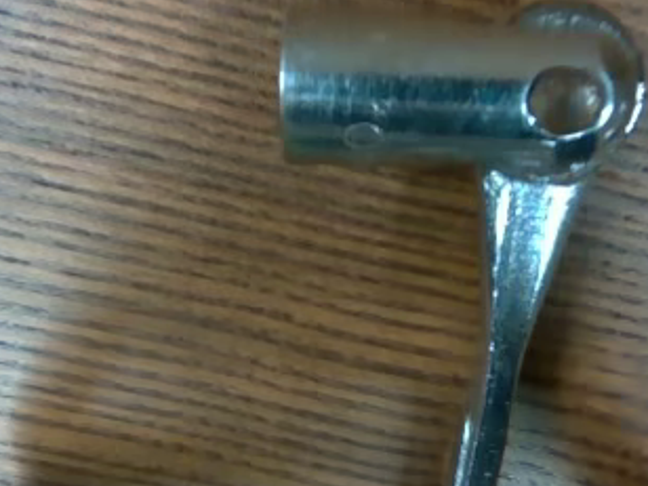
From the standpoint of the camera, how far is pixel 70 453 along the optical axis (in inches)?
3.89

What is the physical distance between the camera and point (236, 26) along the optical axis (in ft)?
0.261

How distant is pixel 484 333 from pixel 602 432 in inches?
1.09

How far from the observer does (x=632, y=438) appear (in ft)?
0.305

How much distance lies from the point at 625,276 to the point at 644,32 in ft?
0.095

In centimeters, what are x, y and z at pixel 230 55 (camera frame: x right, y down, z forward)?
(-1.1, -2.2, 8.0)

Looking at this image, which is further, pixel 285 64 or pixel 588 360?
pixel 588 360

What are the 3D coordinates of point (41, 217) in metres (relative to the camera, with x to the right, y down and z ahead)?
(-0.037, -0.003, 0.088)

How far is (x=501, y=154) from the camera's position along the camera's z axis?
0.224ft

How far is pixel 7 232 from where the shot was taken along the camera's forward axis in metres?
0.089

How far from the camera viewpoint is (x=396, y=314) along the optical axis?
0.293 ft

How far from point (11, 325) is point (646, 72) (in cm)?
8.6

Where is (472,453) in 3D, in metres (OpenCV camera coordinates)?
(0.019, 0.027, 0.087)

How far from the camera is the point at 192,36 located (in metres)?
0.080

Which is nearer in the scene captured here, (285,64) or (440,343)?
(285,64)

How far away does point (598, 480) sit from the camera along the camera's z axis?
9.5 centimetres

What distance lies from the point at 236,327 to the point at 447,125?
0.134 ft

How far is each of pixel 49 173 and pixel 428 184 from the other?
0.047 m

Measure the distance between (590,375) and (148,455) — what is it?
0.207 ft

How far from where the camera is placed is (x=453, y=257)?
3.41 inches
